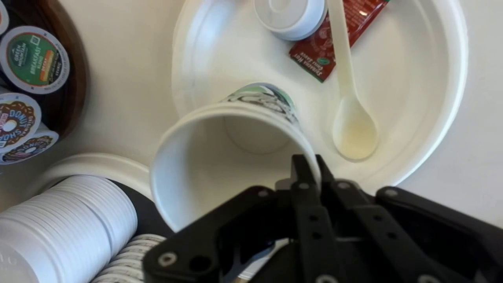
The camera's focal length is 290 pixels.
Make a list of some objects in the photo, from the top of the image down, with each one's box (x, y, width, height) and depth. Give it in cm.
1. red sauce packet: [289, 0, 100, 82], 23.0 cm
2. white plate: [172, 0, 296, 193], 22.0 cm
3. white plastic spoon: [327, 0, 52, 161], 24.3 cm
4. brown wooden bowl: [0, 0, 88, 141], 26.4 cm
5. white plastic lid: [0, 1, 9, 34], 20.3 cm
6. coffee pod: [0, 26, 70, 68], 22.1 cm
7. white creamer cup: [151, 83, 170, 149], 20.9 cm
8. coffee pod: [0, 88, 42, 65], 22.0 cm
9. coffee pod: [0, 123, 59, 42], 26.0 cm

